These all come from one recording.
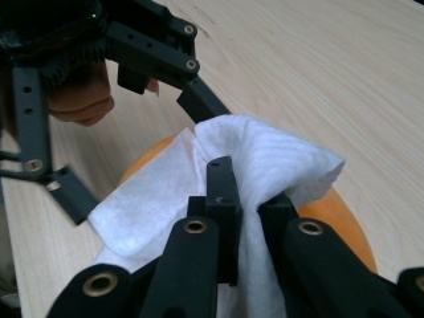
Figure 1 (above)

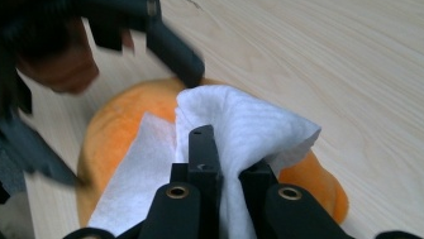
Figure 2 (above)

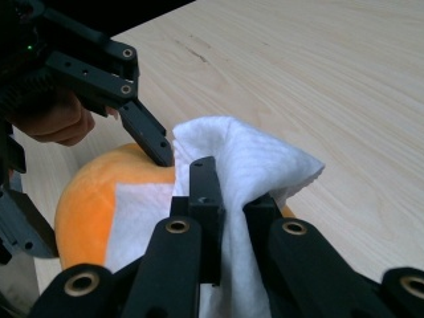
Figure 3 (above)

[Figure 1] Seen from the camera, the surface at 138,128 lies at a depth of 0.274 m.
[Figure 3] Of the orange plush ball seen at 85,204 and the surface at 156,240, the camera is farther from the orange plush ball seen at 85,204.
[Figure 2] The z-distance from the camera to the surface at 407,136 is 0.216 m.
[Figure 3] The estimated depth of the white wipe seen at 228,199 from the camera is 0.082 m.
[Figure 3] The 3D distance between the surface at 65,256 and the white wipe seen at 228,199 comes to 0.089 m.
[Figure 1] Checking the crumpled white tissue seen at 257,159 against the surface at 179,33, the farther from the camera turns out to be the surface at 179,33.
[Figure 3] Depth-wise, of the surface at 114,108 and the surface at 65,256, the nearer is the surface at 65,256.
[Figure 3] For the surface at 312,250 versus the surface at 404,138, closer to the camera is the surface at 312,250.
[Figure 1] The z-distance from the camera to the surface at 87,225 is 0.212 m.
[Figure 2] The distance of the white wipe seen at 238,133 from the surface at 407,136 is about 0.186 m.
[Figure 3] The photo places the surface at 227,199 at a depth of 0.082 m.
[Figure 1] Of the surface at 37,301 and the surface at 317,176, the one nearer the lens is the surface at 317,176.
